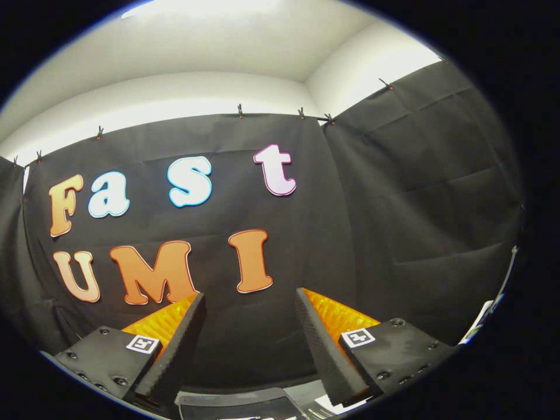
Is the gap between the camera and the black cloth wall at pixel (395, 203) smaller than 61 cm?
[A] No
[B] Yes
A
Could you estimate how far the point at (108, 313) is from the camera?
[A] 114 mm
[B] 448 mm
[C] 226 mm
B
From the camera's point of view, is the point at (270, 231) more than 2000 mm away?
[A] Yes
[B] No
B
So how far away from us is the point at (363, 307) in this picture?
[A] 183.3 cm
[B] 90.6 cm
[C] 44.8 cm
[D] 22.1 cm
B
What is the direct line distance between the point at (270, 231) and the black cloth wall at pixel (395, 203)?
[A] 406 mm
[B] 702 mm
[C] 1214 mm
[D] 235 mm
B
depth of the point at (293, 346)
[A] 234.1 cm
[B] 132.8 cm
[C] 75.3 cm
C
